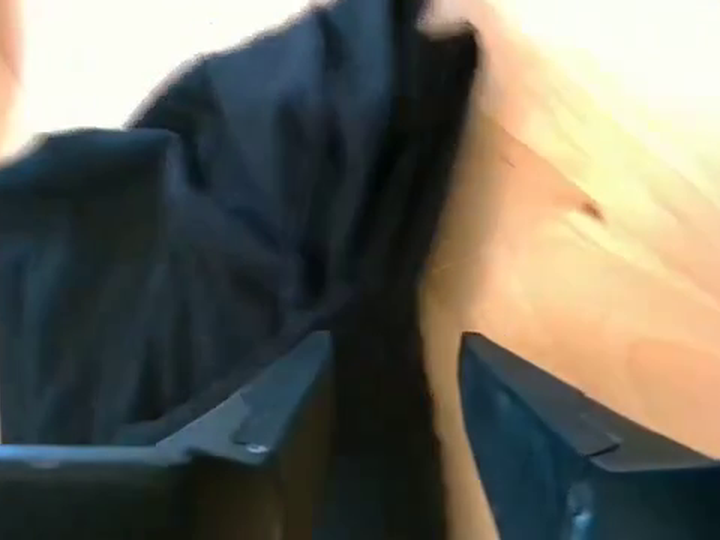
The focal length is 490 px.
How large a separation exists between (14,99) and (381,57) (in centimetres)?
25.0

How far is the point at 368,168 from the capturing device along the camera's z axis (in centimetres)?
13.7

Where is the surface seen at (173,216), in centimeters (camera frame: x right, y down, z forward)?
(-7.0, -2.0, 17.9)

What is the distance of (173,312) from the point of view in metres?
0.182

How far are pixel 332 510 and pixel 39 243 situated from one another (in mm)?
199

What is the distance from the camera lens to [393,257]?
0.139m

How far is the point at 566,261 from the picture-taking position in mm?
122

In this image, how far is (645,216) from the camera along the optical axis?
11.4cm

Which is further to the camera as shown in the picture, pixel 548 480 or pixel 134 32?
pixel 134 32

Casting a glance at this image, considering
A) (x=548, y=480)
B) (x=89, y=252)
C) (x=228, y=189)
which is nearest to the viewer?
(x=548, y=480)

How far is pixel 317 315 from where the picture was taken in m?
0.139

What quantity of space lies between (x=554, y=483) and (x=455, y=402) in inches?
2.64

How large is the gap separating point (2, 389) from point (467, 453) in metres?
0.246

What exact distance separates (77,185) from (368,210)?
154 millimetres

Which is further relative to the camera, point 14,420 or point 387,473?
point 14,420

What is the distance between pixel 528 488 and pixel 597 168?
80mm

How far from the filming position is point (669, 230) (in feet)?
0.366

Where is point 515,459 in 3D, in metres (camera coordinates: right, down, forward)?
(0.025, 0.030, 0.078)

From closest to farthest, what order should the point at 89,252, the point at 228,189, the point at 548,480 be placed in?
the point at 548,480 < the point at 228,189 < the point at 89,252

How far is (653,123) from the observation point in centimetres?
11.4

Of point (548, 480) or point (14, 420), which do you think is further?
point (14, 420)

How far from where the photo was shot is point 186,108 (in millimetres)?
183

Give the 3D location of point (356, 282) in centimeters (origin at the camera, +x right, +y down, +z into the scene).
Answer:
(-0.1, 0.4, 13.7)
